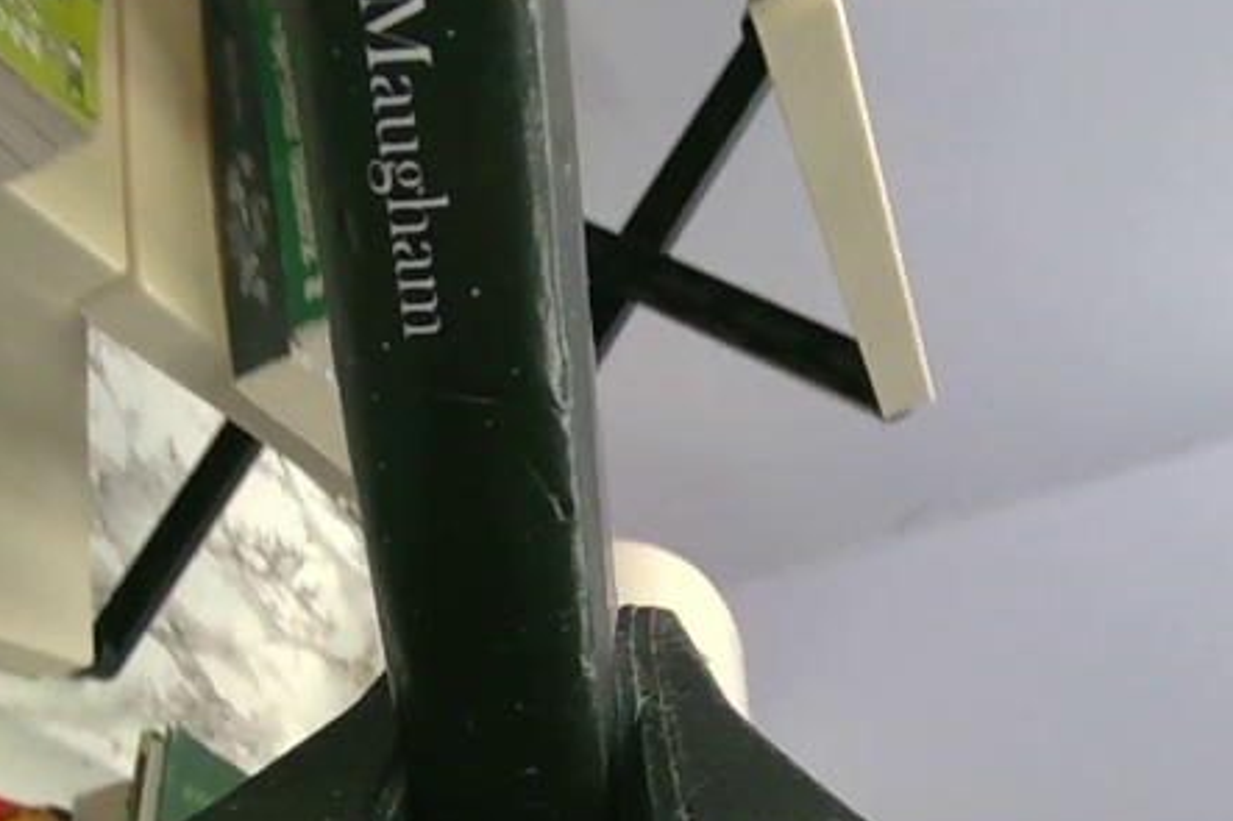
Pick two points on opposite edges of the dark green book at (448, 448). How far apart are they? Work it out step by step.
Physical size: about 1.7 cm
Opposite edges: (352, 463), (591, 428)
Size in the image = sqrt((591 - 352)^2 + (463 - 428)^2) = 242 px
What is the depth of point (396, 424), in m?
0.083
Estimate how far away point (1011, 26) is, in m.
0.718
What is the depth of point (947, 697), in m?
1.002
